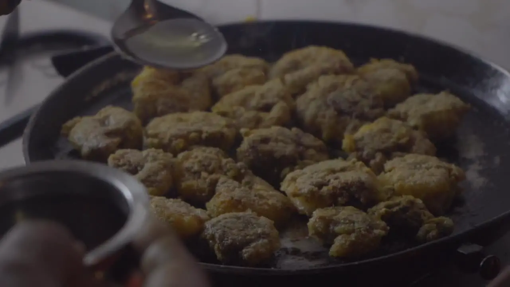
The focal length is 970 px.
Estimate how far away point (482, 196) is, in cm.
58.3
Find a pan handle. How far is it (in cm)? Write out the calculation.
Pixel: (78, 58)
Edges: (54, 67), (112, 47)
Size in the image = √((112 − 54)² + (67 − 47)²) = 61 px
Actual size ≈ 4.6 cm
Distance = focal length × actual size ÷ size in the image = 970 × 4.6 ÷ 61 = 73.1 cm
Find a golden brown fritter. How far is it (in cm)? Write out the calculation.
Pixel: (332, 186)
Edges: (281, 188), (378, 184)
Size in the image = √((378 − 281)² + (188 − 184)²) = 97 px
Actual size ≈ 5.6 cm
Distance = focal length × actual size ÷ size in the image = 970 × 5.6 ÷ 97 = 56.0 cm
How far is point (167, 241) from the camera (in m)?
0.364
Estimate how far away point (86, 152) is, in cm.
59.9
